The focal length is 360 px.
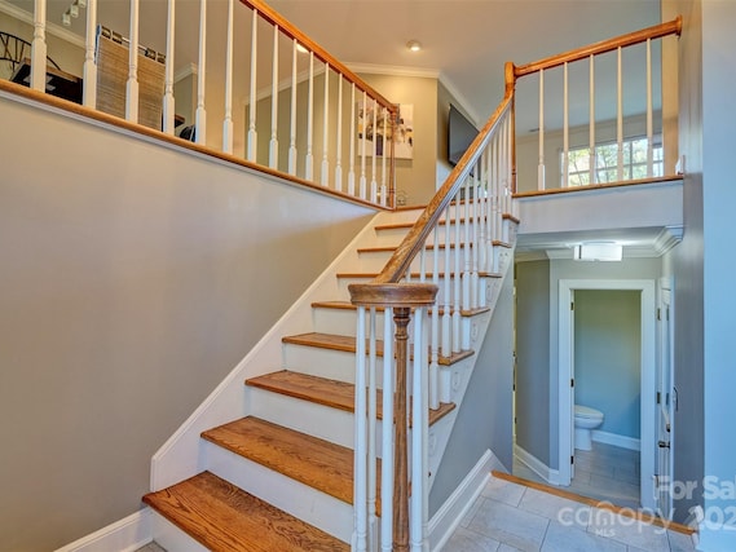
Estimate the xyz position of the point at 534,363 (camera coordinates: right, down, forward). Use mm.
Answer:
(1848, 974, 4016)

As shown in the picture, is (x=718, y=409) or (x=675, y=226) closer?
(x=718, y=409)

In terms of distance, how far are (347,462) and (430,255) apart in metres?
1.35

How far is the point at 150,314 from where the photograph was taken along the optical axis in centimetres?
156

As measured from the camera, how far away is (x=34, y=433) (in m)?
1.26

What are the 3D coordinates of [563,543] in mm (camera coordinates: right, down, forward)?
(809, 1108, 1500)

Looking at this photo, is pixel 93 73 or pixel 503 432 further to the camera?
pixel 503 432

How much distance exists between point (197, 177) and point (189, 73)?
11.5ft

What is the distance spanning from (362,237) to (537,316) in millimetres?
2348

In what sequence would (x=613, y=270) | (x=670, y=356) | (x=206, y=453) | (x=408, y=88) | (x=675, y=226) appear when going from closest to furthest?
(x=206, y=453) → (x=675, y=226) → (x=670, y=356) → (x=613, y=270) → (x=408, y=88)

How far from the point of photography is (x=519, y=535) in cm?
154

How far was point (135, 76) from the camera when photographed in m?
1.51

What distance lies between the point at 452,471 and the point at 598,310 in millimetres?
4392

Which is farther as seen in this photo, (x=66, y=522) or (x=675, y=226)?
(x=675, y=226)

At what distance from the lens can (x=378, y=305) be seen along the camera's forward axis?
97 centimetres

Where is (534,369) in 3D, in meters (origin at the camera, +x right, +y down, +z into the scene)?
(1.85, 1.03, 4.02)

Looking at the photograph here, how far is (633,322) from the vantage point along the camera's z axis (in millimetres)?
4780

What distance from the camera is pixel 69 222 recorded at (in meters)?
1.34

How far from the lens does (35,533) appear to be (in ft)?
4.17

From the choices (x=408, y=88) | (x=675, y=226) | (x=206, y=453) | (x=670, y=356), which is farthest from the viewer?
(x=408, y=88)

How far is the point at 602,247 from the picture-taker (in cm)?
280

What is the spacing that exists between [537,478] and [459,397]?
3.30 metres

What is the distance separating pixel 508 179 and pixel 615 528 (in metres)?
1.95
